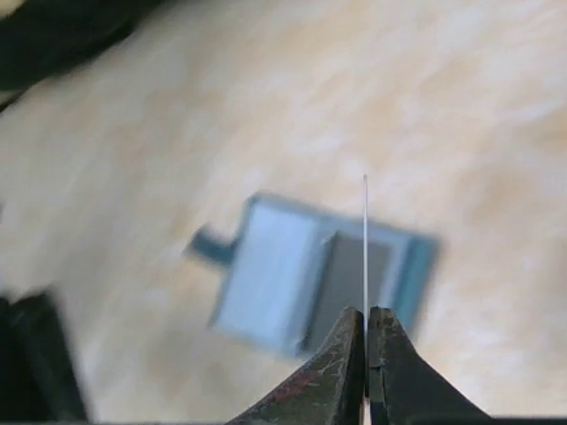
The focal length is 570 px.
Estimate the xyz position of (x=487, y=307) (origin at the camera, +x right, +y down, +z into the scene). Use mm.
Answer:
(121, 57, 321)

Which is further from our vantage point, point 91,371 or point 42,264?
point 42,264

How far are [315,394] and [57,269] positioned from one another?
52.6cm

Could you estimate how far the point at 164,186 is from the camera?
50.9 cm

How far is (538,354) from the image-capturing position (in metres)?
0.298

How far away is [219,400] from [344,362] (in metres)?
0.346

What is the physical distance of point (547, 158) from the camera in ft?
1.050

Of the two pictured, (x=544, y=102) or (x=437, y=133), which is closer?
(x=544, y=102)

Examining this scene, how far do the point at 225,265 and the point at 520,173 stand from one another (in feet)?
0.740

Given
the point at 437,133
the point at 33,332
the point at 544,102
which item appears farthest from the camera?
the point at 437,133

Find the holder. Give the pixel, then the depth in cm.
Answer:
(276, 268), 40.7 cm

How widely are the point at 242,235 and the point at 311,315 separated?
9.0 centimetres

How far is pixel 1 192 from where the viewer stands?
0.654 metres

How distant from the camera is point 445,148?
362 millimetres

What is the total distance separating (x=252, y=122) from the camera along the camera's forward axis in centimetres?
46.7

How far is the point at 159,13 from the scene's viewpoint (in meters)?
0.571

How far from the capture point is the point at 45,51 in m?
0.541

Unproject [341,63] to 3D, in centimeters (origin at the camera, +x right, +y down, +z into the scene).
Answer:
(4.5, -11.1, 42.9)
